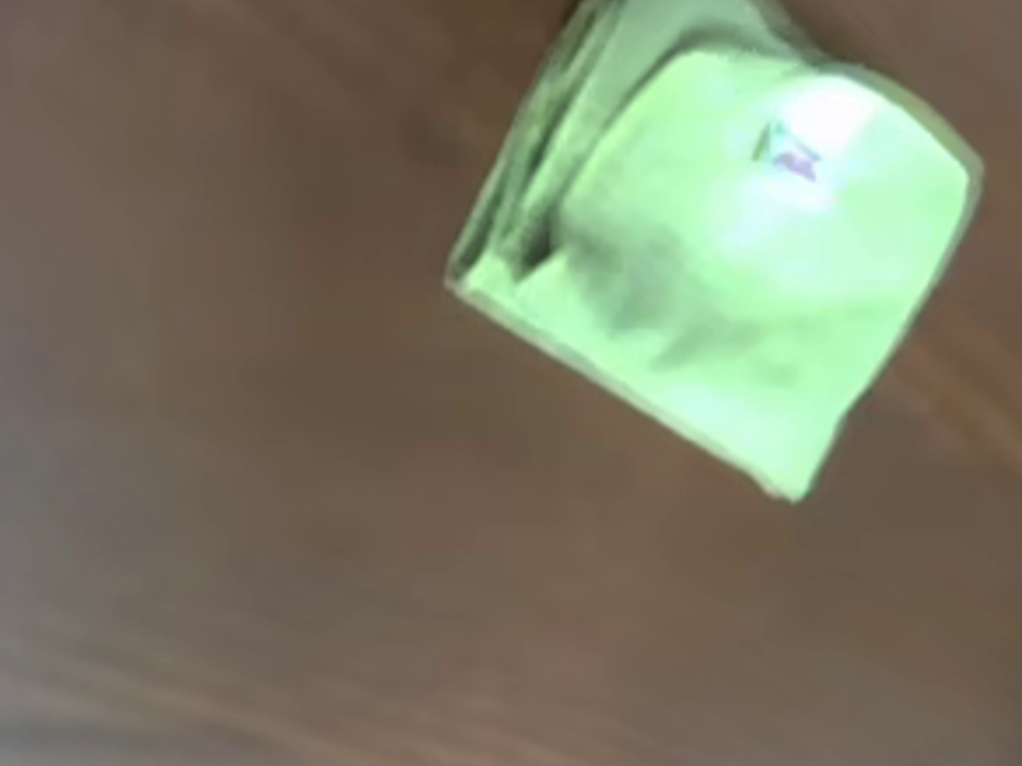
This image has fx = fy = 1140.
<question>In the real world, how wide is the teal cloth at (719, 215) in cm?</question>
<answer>14.2 cm</answer>
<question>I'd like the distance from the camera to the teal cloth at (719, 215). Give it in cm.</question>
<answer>34.2 cm</answer>
